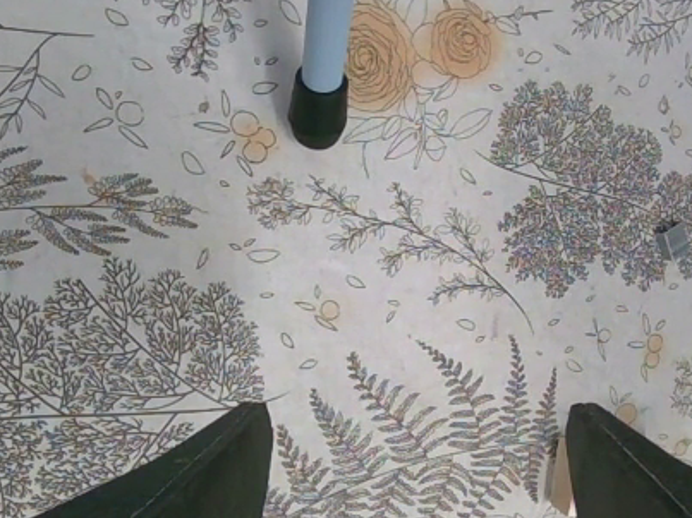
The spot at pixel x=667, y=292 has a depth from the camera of 33.5 centimeters.
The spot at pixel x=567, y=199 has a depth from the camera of 31.1 centimeters.
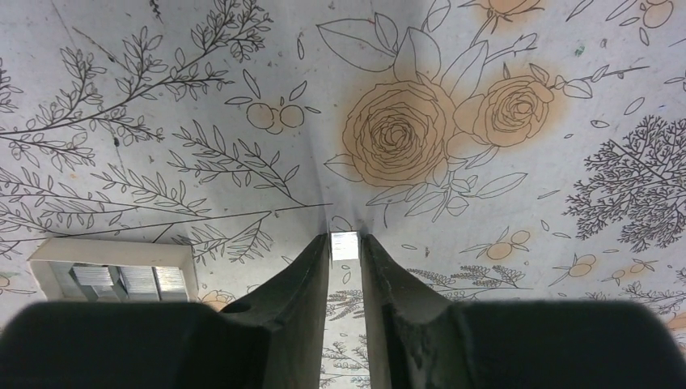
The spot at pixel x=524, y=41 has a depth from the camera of 11.0 centimeters.
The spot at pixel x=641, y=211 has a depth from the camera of 15.3 centimeters.
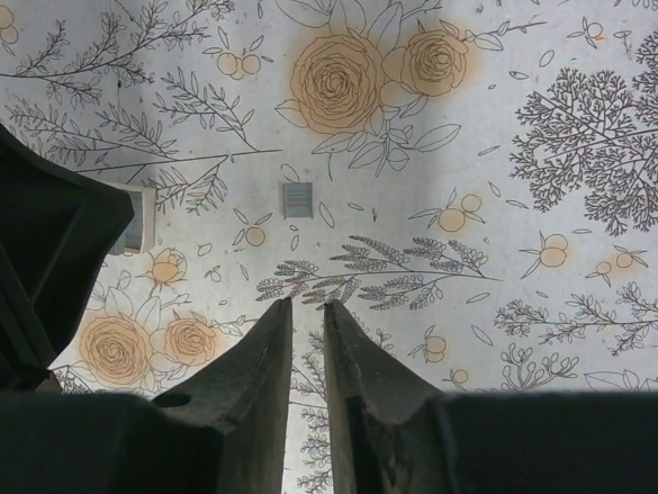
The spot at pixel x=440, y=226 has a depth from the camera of 22.0 centimeters.
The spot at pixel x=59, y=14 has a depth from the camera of 21.0 centimeters.
